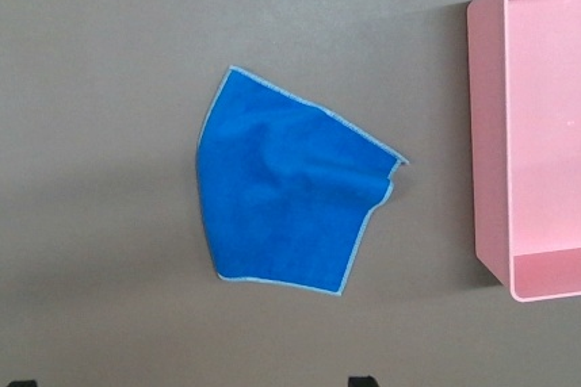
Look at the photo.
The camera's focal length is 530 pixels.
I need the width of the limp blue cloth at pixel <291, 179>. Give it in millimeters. I'd put it at 215 millimeters.
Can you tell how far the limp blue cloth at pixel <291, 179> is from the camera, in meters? Approximately 0.592 meters.
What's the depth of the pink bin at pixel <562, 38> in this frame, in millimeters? The camera is 570 millimeters from the pink bin at pixel <562, 38>.
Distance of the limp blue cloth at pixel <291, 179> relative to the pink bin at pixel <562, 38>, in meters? 0.335 meters
